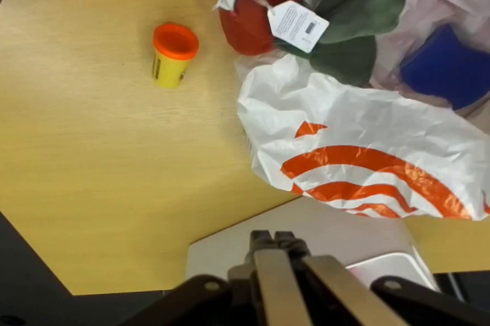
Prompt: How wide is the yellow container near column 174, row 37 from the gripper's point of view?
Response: 4.4 centimetres.

